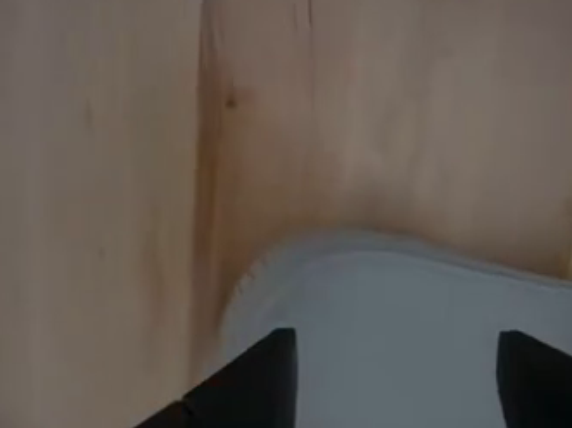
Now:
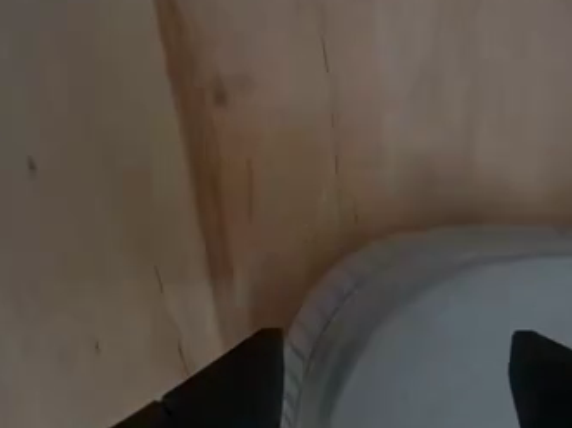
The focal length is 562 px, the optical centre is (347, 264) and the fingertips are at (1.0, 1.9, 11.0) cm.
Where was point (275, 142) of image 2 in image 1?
[264, 146]
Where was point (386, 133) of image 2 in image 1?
[348, 155]
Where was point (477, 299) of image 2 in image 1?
[395, 295]
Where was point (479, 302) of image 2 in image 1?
[396, 299]
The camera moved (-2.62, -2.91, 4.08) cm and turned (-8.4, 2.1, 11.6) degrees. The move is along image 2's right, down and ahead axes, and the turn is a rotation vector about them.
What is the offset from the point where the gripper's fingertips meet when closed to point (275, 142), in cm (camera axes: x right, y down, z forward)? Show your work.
In image 1: (264, 146)
Lens distortion: small
Corrected for the turn = (264, 146) rotated by (8.4, -2.1, -11.6) degrees = (207, 79)
Disparity in x = 207 - 275 = -68 px
Pixels from centre = 207 - 347 = -140 px
Depth = (focal length * move right - pixels from centre * move ahead) / disparity = (562 * (-2.62) - (-140) * 4.08) / (-68) = (-1472.44 - (-571.2)) / (-68) = -901.24 / (-68) = 13.3 cm
Right of the camera = (x - centre x) * depth / focal length = (275 - 347) * 13.3 / 562 = -1.7 cm
Down from the camera = (y - centre y) * depth / focal length = (142 - 264) * 13.3 / 562 = -2.9 cm
Offset = (right, down, depth) - fingertips = (-1.7, -2.9, 13.3) - (1.0, 1.9, 11.0) = (-2.7, -4.8, 2.3) cm
Would closing now pinch that exact spot? no
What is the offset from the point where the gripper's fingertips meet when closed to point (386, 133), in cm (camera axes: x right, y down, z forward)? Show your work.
In image 1: (348, 155)
Lens distortion: small
Corrected for the turn = (348, 155) rotated by (8.4, -2.1, -11.6) degrees = (296, 71)
Disparity in x = 296 - 386 = -90 px
Pixels from centre = 296 - 347 = -51 px
Depth = (focal length * move right - pixels from centre * move ahead) / disparity = (562 * (-2.62) - (-51) * 4.08) / (-90) = (-1472.44 - (-208.08)) / (-90) = -1264.36 / (-90) = 14.0 cm
Right of the camera = (x - centre x) * depth / focal length = (386 - 347) * 14.0 / 562 = 1.0 cm
Down from the camera = (y - centre y) * depth / focal length = (133 - 264) * 14.0 / 562 = -3.3 cm
Offset = (right, down, depth) - fingertips = (1.0, -3.3, 14.0) - (1.0, 1.9, 11.0) = (0.0, -5.2, 3.0) cm
Would closing now pinch that exact spot? no
